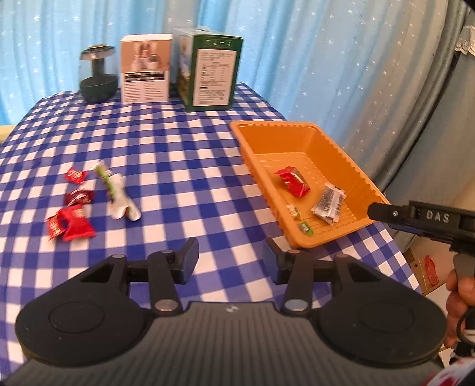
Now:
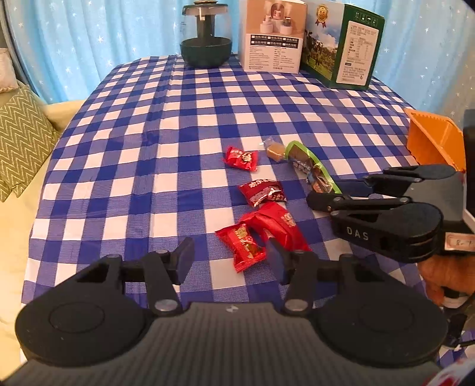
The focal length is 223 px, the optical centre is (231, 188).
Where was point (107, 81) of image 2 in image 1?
[29, 114]
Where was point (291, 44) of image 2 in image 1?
[158, 77]
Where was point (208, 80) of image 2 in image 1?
[90, 115]
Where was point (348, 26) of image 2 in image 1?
[198, 54]
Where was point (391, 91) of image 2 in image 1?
[267, 106]
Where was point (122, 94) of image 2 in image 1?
[33, 128]
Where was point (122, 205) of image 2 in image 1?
[13, 205]
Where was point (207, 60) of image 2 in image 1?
[97, 97]
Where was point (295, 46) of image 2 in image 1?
[162, 78]
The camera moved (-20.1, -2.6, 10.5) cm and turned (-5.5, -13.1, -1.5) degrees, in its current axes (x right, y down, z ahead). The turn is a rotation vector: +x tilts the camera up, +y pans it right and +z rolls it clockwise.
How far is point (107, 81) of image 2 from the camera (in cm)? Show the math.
In image 1: (29, 114)
Lens distortion: too large to triangulate
Depth by eye ~ 44.1 cm
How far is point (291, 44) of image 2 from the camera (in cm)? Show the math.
In image 1: (158, 77)
Lens distortion: too large to triangulate
Depth by eye ~ 40.8 cm
